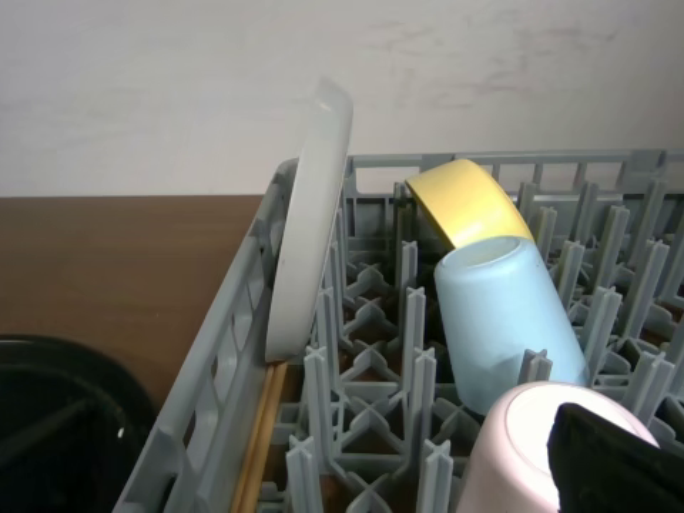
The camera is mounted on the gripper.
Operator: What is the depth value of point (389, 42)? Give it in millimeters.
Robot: 536 millimeters
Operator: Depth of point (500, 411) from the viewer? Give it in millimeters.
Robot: 179 millimeters
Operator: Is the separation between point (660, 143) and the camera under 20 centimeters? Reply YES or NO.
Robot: NO
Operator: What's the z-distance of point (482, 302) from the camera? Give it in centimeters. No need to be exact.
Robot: 25 centimeters
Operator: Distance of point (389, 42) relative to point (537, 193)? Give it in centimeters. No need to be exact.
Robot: 25 centimeters
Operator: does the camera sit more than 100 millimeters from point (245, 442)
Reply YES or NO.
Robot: YES
